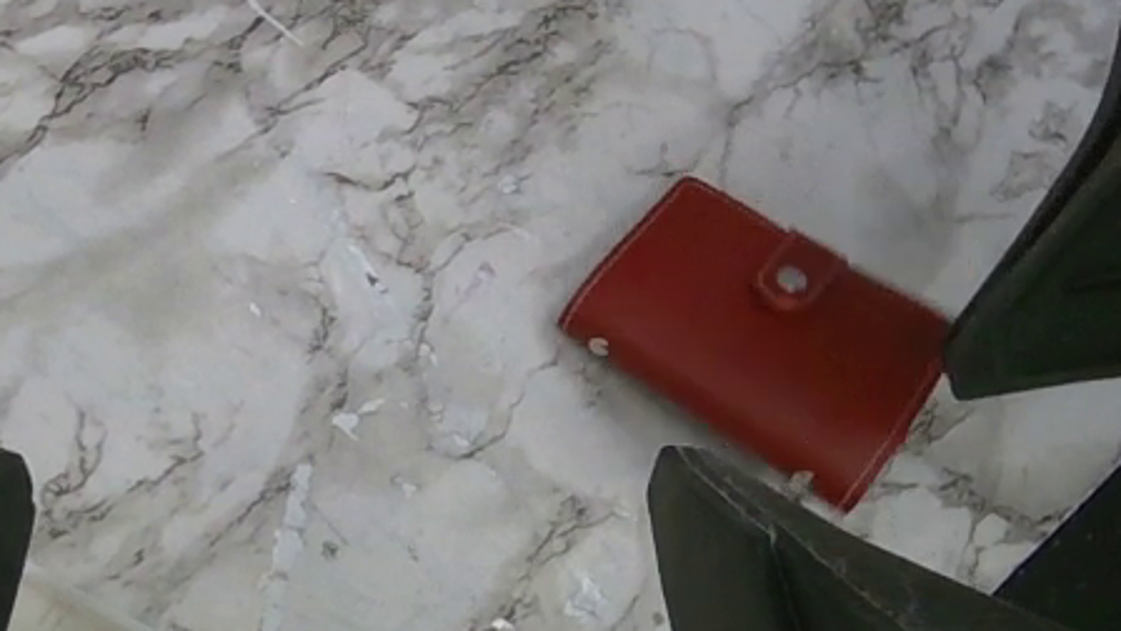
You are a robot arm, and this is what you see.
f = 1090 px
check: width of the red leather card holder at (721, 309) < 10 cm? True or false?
true
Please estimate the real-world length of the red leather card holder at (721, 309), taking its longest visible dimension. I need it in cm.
It's about 10.3 cm long.
